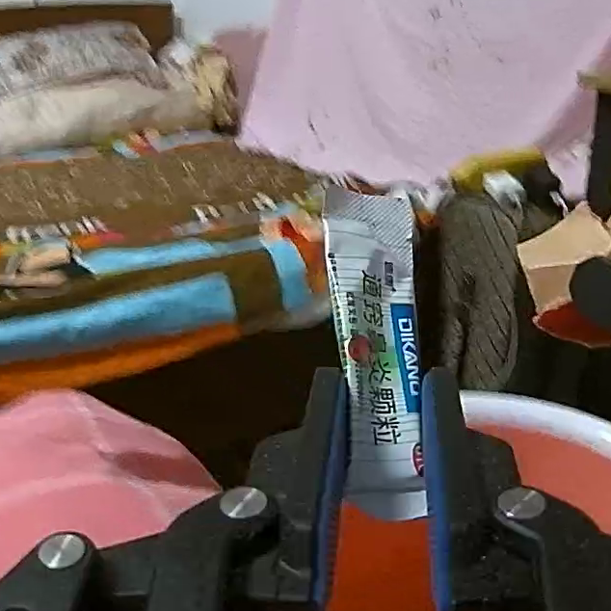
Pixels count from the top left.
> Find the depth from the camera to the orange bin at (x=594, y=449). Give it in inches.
about 15.4 in
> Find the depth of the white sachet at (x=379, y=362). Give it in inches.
about 4.9 in
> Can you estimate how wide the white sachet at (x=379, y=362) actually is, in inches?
about 0.7 in
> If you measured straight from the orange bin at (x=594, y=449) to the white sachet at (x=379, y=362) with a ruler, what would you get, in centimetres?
about 33.4 cm
